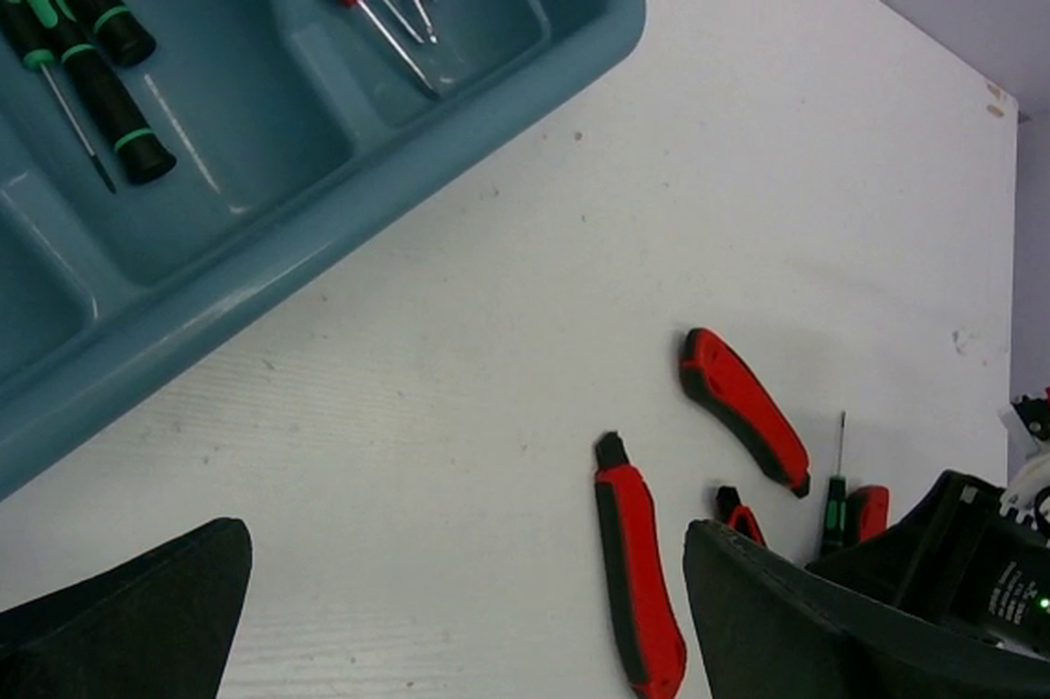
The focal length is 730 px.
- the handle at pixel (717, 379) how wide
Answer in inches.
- 1.3 in
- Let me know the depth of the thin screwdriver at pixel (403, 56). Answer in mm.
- 341 mm
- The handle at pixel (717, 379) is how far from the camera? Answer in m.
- 0.438 m
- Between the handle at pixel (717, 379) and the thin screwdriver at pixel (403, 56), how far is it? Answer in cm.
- 24.8 cm
